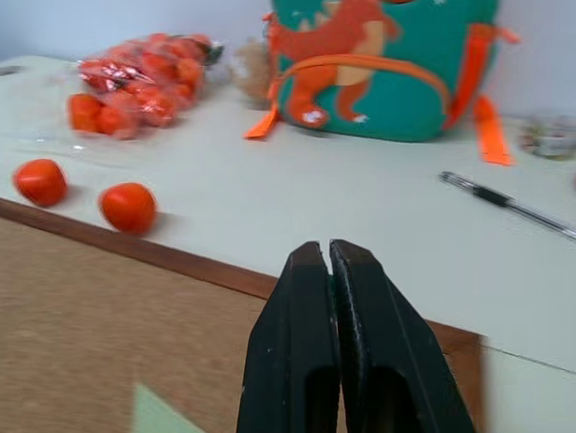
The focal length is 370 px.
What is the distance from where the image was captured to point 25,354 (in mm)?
187

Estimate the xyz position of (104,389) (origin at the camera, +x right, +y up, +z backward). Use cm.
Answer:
(-8.6, -8.2, -17.2)

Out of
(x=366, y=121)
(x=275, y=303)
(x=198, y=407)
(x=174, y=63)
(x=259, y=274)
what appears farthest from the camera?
(x=174, y=63)

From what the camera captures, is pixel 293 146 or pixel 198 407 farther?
pixel 293 146

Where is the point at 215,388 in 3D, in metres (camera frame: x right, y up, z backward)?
(-0.034, -0.081, -0.172)

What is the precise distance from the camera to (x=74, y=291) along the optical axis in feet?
0.727

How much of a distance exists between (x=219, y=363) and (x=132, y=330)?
5.4 cm

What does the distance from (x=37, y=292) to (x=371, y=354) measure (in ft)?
0.761

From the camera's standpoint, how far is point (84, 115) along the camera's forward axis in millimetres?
420

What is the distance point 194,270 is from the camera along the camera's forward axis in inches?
9.25

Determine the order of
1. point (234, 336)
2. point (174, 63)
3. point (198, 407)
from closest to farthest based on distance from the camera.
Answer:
point (198, 407) < point (234, 336) < point (174, 63)

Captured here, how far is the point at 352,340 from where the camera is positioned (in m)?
0.068

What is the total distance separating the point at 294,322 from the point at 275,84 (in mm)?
421

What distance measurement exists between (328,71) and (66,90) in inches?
13.28

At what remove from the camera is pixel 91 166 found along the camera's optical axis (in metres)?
0.379

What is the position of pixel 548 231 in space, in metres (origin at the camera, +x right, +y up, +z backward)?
(0.209, -0.012, -0.294)

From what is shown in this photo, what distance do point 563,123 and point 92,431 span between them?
0.481 m

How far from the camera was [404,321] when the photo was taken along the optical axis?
68 mm

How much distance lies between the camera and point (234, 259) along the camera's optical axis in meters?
0.261

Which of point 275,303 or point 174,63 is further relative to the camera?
point 174,63

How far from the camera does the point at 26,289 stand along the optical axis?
0.223 meters

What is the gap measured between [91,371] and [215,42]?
1.742 feet

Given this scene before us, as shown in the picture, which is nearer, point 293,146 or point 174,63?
point 293,146
